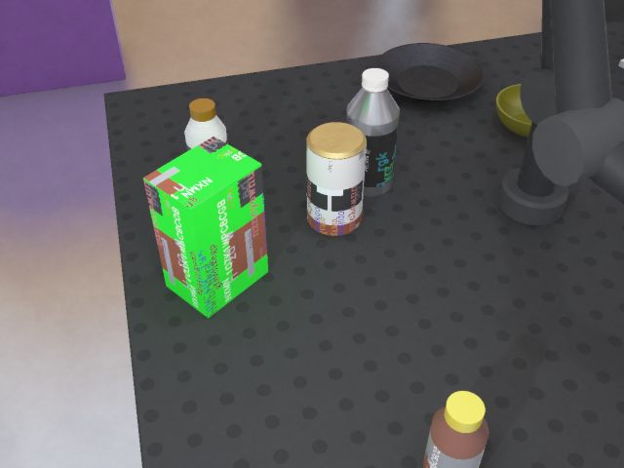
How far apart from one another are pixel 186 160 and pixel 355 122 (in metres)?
0.225

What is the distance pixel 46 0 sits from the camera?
7.022ft

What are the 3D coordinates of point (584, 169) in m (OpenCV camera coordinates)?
(0.220, -0.052, 0.571)

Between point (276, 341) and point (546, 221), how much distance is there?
35.9cm

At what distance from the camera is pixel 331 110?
1029 millimetres

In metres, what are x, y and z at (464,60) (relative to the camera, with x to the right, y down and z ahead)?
(0.237, -0.268, 1.096)

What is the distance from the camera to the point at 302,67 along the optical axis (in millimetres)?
1116

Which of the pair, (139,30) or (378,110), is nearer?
(378,110)

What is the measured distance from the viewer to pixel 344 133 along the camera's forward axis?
780 mm

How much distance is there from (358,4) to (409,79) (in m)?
1.834

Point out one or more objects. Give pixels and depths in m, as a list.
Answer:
- box (209, 223): 0.671 m

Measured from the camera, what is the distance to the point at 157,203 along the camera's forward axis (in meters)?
0.682

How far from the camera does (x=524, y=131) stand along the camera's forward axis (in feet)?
3.108

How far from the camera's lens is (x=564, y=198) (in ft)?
2.741

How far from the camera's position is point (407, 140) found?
0.975m

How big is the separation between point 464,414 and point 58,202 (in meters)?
1.617

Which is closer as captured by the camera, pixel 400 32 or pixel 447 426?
pixel 447 426

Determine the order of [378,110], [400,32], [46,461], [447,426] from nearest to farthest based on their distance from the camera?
[447,426] → [378,110] → [46,461] → [400,32]
